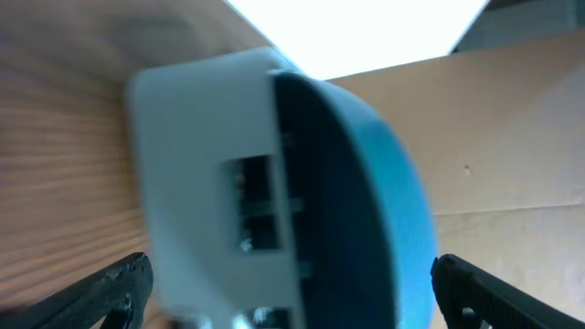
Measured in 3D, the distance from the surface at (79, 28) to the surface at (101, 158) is 7.7 cm.
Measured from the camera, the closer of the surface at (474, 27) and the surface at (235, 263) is the surface at (235, 263).
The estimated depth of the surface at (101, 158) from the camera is 17.6 cm.
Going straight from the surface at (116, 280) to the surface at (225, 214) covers 10.9 cm.
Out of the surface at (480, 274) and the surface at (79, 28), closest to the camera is the surface at (480, 274).
